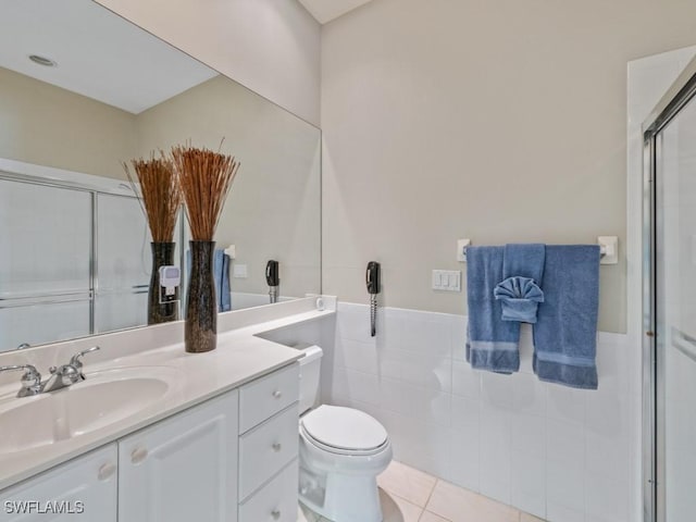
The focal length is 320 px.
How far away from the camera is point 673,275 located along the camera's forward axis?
1.19 meters

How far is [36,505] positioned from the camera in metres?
0.61

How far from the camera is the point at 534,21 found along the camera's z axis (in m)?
1.46

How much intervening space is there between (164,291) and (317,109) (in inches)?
57.8

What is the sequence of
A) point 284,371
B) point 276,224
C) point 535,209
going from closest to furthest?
point 284,371
point 535,209
point 276,224

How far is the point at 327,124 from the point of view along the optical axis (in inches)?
81.7

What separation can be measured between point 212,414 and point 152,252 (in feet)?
2.31

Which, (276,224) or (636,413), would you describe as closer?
(636,413)

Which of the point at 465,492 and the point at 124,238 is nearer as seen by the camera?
the point at 124,238

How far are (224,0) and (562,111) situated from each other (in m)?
1.61

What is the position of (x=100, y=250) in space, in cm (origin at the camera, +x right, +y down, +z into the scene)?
(-88, -4, 115)

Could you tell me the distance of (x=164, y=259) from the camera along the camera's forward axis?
129 centimetres

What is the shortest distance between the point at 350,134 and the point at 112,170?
4.19ft

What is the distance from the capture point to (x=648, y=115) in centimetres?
122

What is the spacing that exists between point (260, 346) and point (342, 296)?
77 cm

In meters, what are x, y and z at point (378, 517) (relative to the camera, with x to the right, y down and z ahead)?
(0.14, 1.13, 1.42)

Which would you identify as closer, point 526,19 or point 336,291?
point 526,19

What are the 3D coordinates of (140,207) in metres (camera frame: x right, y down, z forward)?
(-0.80, -0.21, 1.25)

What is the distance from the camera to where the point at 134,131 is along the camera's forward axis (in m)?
1.21

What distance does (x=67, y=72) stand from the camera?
3.47 ft

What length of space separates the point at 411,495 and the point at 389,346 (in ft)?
2.37

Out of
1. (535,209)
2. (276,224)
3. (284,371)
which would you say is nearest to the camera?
(284,371)

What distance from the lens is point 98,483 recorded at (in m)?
0.69
